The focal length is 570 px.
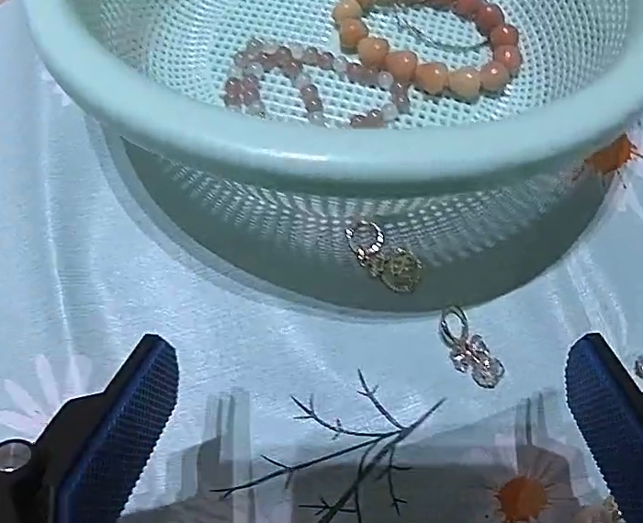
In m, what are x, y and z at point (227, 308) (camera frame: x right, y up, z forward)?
(-0.029, -0.015, 0.172)

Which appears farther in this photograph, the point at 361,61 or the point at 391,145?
the point at 361,61

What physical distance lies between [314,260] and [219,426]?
0.060m

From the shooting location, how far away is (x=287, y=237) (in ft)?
0.593

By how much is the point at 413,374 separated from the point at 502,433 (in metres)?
0.033

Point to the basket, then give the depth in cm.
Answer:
[352, 108], 19.8 cm

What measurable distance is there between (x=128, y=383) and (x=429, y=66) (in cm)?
15.3

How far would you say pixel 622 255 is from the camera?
0.583 ft

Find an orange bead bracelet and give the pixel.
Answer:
(434, 33)

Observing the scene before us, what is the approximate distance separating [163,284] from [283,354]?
4.4 cm

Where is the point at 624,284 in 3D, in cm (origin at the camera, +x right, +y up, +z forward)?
(10.3, -1.0, 17.4)

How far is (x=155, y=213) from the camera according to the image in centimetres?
18.1

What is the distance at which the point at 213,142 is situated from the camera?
0.344ft

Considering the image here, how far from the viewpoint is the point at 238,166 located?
0.105 metres

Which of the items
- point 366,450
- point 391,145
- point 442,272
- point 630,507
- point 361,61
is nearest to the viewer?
point 630,507

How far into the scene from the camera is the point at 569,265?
17.7 cm

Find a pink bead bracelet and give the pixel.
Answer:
[296, 78]

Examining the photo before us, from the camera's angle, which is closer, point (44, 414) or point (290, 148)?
point (290, 148)

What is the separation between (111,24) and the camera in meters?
0.172

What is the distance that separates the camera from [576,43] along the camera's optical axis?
7.15 inches
